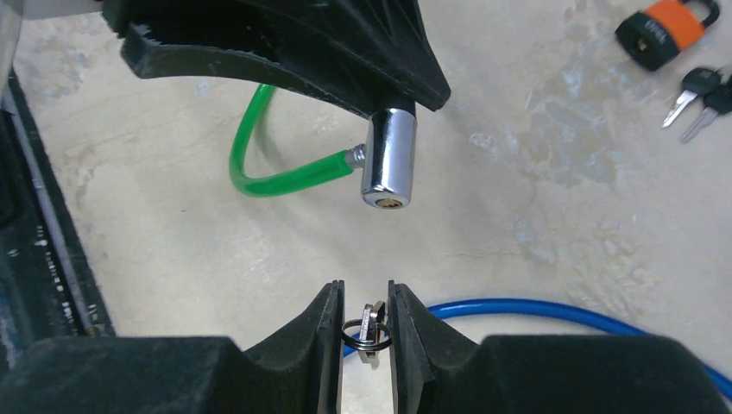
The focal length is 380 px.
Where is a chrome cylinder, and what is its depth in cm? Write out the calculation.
Location: (392, 128)
Edge pixels: (385, 208), (392, 109)
Size in pixels = sqrt((392 - 385)^2 + (208 - 109)^2) = 99 px
Real size ≈ 4.3 cm
Depth = focal length * real size / size in pixels = 380 * 4.3 / 99 = 16.5 cm
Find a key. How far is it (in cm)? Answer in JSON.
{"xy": [703, 79], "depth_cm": 28.5}
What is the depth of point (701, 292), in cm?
26.8
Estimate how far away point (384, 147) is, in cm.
15.6
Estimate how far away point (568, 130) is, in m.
0.30
